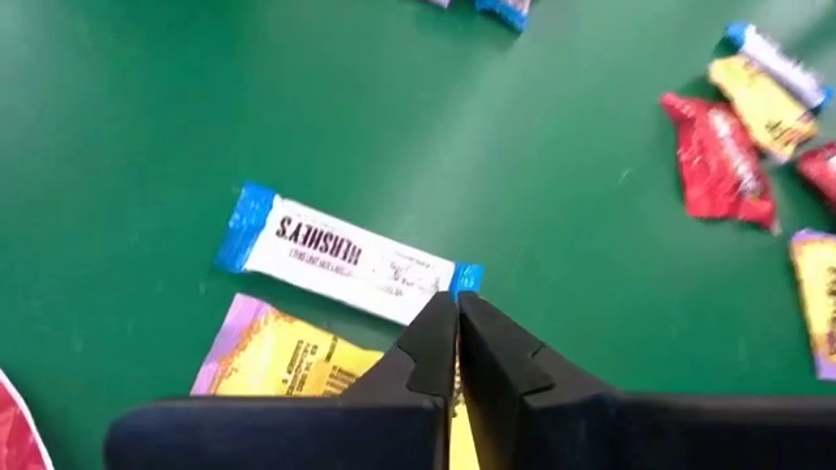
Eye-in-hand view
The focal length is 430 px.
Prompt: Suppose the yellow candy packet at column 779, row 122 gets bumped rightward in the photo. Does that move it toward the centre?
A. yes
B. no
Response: B. no

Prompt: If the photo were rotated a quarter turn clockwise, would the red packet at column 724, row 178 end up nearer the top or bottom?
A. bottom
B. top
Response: A. bottom

